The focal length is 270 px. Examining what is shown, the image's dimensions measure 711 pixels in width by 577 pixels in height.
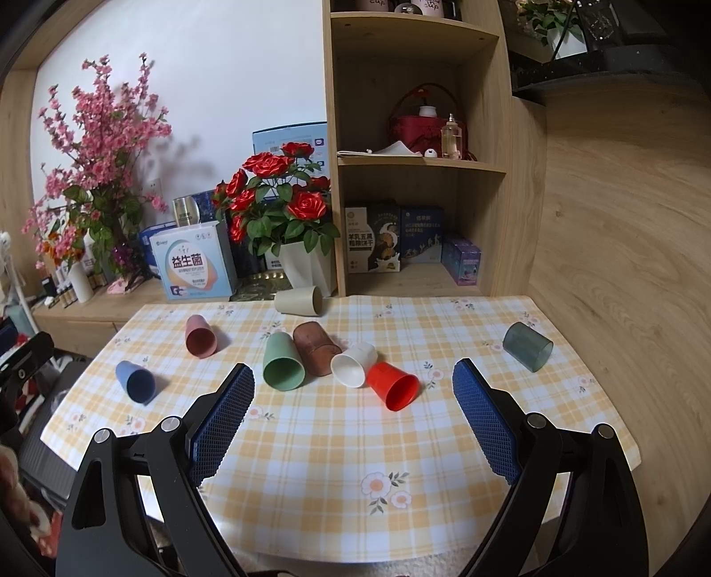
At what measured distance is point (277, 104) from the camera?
2.473 ft

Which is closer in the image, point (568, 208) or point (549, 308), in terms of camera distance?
point (568, 208)

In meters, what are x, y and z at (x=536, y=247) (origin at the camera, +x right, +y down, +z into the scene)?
(0.498, -0.128, 0.615)

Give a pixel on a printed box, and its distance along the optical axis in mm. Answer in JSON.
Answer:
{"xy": [196, 264], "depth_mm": 746}

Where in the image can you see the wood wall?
[622, 266]

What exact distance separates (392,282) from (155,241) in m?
0.770

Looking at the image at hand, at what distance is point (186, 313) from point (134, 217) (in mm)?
673

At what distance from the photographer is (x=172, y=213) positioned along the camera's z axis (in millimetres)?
939

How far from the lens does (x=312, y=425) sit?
376 millimetres

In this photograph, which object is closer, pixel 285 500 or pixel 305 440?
pixel 285 500

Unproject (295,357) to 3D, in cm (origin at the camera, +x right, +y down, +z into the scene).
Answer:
(-8.9, 10.0, 42.4)

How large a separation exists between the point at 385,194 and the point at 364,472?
2.722 ft

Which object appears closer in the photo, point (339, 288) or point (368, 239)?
point (339, 288)

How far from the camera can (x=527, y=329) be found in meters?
0.448

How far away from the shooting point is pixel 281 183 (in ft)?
1.833

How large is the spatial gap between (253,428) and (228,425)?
0.341m

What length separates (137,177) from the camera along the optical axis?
854 millimetres

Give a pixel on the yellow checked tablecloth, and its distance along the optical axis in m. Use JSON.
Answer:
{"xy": [338, 440], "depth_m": 0.353}

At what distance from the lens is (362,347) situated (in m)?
0.460

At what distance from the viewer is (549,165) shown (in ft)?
1.616
